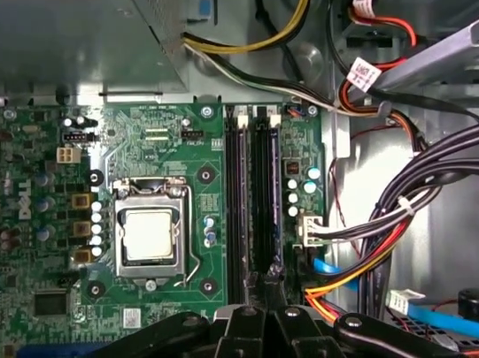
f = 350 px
Prompt: I want a half-size crop that excludes the CPU socket. Which half do I discard, left or right?
Response: Left.

Prompt: With col = 1 - int(2 * x / width), which index would the green motherboard at (87, 273) get, column 1 or column 0?
Response: Column 1.

